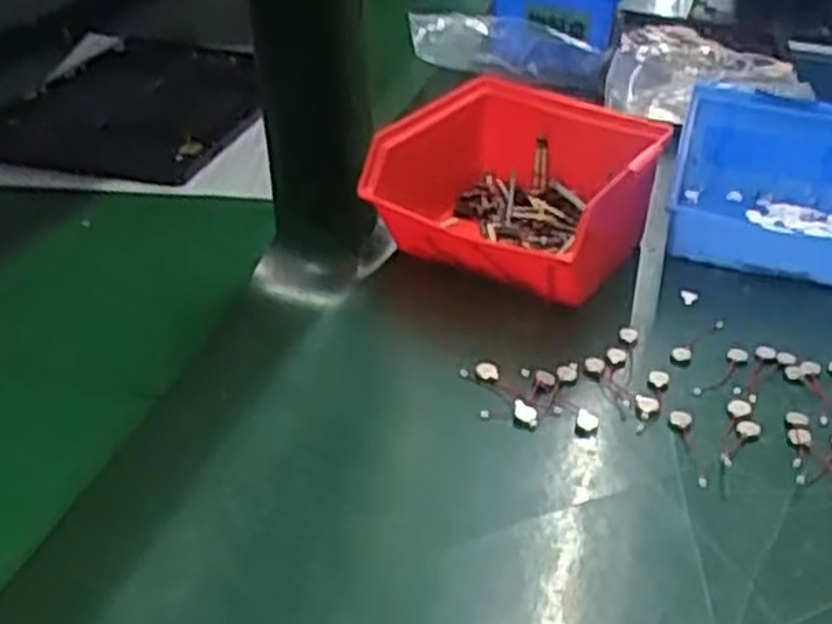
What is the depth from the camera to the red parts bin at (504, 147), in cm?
50.1
